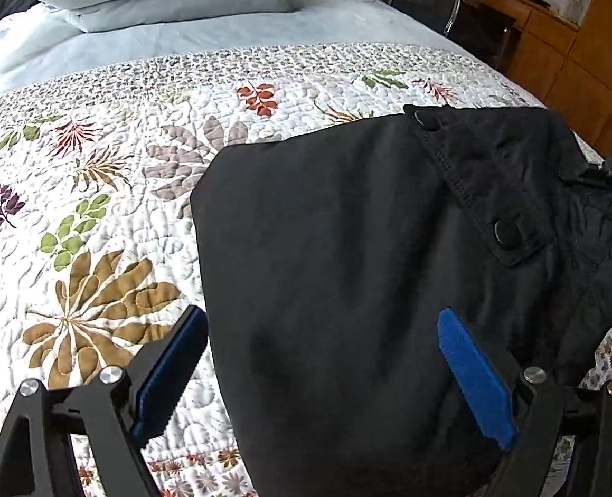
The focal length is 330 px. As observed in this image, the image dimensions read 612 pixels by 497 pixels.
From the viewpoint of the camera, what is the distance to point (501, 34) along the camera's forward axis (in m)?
1.14

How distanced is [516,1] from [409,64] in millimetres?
1539

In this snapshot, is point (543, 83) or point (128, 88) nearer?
point (128, 88)

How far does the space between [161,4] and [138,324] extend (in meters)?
0.83

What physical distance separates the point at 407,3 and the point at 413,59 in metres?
1.02

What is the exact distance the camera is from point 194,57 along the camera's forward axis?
53.2 cm

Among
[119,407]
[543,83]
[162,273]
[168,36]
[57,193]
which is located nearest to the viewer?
[119,407]

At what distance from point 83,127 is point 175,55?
0.28 meters

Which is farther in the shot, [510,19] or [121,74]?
[510,19]

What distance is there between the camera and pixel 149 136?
36.7 cm

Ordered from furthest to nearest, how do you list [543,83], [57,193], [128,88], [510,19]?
[543,83] > [510,19] > [128,88] > [57,193]

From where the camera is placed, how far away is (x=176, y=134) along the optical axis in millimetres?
374

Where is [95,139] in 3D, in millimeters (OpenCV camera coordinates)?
(-283, -138, 349)

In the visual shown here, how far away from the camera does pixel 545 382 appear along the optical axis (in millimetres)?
65

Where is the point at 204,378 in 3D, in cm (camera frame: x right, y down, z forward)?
(-6.6, 8.5, 19.2)

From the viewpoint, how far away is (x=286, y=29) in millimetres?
664

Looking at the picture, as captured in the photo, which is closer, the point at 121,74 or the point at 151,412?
the point at 151,412

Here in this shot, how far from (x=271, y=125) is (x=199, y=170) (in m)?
0.12

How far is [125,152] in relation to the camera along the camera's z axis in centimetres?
34.3

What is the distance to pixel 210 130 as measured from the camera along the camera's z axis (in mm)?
387

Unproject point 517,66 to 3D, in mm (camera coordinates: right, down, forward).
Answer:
(1199, -1021, 1345)

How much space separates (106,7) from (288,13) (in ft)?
1.73

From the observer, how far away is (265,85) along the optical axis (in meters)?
0.47
